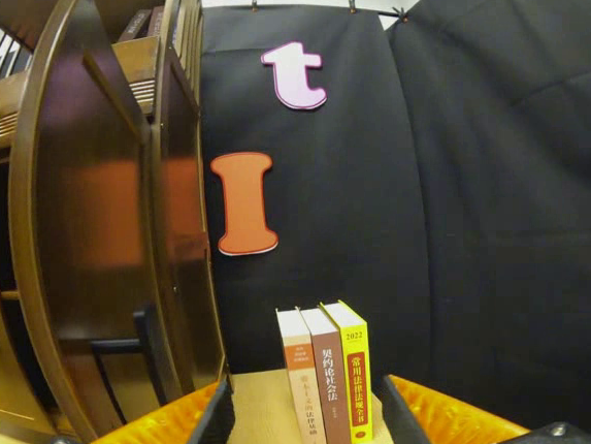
> Of the spot at 345,241 and the spot at 486,126, which is a longer way from the camera?
a. the spot at 345,241 b. the spot at 486,126
a
> The spot at 312,429 or the spot at 428,25: which one is farther away from the camera?
a. the spot at 428,25 b. the spot at 312,429
a
> Looking at this photo, what's the depth of the spot at 362,78?
a. 61.5cm b. 36.5cm c. 103.7cm d. 21.7cm
c
> For the log: distance between the spot at 486,126 and the spot at 345,241?
a. 90.5cm b. 56.8cm c. 35.6cm d. 144.2cm
b
> Let me know whether the spot at 159,293 is farther from the camera than 22cm.
a. No b. Yes
b
> What depth does the camera see the spot at 248,233 at?
a. 45.5cm b. 93.0cm
b
> Kindly provide the distance between the spot at 362,78 and the spot at 312,429.
a. 114.4cm b. 61.1cm c. 214.2cm d. 401.0cm
a
